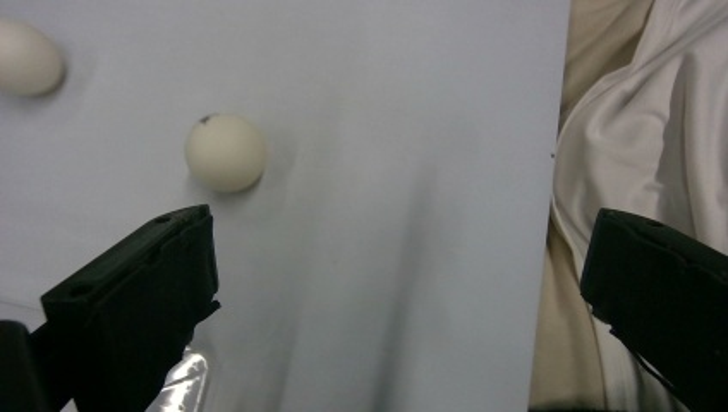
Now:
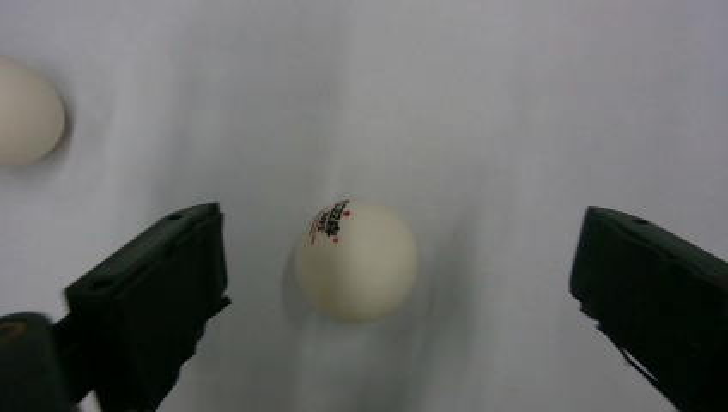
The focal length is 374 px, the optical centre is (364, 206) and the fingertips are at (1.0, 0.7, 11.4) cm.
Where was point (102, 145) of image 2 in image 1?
[82, 91]
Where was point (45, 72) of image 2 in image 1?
[56, 43]
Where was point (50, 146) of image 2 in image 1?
[47, 84]
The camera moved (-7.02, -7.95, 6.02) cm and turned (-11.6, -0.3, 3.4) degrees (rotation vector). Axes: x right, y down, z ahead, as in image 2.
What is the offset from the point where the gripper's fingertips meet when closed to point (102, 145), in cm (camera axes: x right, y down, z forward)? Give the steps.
Match in image 1: (82, 91)
Lens distortion: small
Without the rotation = (82, 91) rotated by (11.6, 0.3, -3.4) degrees = (52, 21)
Disparity in y = 21 - 145 = -124 px
Pixels from centre = 21 - 206 = -185 px
Depth = (focal length * move down - pixels from centre * move ahead) / disparity = (374 * (-7.95) - (-185) * 6.02) / (-124) = (-2973.3 - (-1113.7)) / (-124) = -1859.6 / (-124) = 15.0 cm
Right of the camera = (x - centre x) * depth / focal length = (102 - 364) * 15.0 / 374 = -10.5 cm
Down from the camera = (y - centre y) * depth / focal length = (145 - 206) * 15.0 / 374 = -2.4 cm
From the fingertips = (right, down, depth) - fingertips = (-10.5, -2.4, 15.0) - (1.0, 0.7, 11.4) = (-11.5, -3.1, 3.6) cm
Is that point where the fingertips would close? no
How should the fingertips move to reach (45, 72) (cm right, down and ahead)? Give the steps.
Match in image 1: (56, 43)
Lens distortion: small
Without the rotation = (56, 43) rotated by (11.6, 0.3, -3.4) degrees = (12, -34)
Disparity in y = -34 - 72 = -106 px
Pixels from centre = -34 - 206 = -240 px
Depth = (focal length * move down - pixels from centre * move ahead) / disparity = (374 * (-7.95) - (-240) * 6.02) / (-106) = (-2973.3 - (-1444.8)) / (-106) = -1528.5 / (-106) = 14.4 cm
Right of the camera = (x - centre x) * depth / focal length = (45 - 364) * 14.4 / 374 = -12.3 cm
Down from the camera = (y - centre y) * depth / focal length = (72 - 206) * 14.4 / 374 = -5.2 cm
From the fingertips = (right, down, depth) - fingertips = (-12.3, -5.2, 14.4) - (1.0, 0.7, 11.4) = (-13.3, -5.9, 3.0) cm
Is that point where the fingertips would close? no
